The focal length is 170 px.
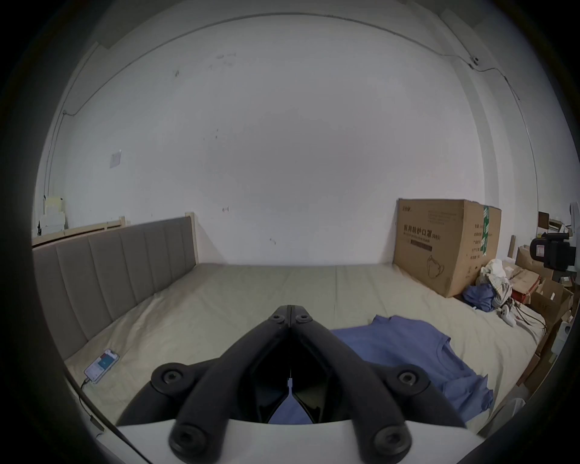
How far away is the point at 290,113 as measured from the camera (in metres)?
1.02

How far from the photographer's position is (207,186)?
1.11 meters

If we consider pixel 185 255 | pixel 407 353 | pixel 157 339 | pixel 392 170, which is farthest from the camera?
pixel 392 170

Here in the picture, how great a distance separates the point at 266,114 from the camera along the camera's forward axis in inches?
40.45

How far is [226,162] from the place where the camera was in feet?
3.56

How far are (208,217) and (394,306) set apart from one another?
1245 mm

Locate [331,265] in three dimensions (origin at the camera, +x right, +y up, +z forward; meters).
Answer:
(0.282, -0.230, 1.144)

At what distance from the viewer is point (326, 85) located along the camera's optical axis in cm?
97.7

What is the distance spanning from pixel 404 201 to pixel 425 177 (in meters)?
0.38

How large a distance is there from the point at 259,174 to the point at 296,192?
0.921 feet

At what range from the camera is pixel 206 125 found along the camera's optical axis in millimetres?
1034

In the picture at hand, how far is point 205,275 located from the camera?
94.6 cm

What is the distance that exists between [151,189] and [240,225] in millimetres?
883

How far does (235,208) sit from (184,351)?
93.1 centimetres

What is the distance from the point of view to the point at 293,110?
1020mm

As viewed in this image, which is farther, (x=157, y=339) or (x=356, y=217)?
(x=356, y=217)

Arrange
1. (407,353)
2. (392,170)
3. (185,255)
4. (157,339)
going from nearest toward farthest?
1. (407,353)
2. (157,339)
3. (185,255)
4. (392,170)

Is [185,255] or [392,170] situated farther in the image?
[392,170]

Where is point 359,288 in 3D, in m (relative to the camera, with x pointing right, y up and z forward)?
(0.352, -0.287, 0.803)

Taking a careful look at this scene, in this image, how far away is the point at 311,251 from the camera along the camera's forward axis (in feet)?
3.87

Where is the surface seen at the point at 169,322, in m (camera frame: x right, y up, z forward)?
(-0.448, -0.336, 0.477)

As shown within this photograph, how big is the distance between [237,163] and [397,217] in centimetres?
122.9

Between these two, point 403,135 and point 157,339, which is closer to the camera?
point 157,339
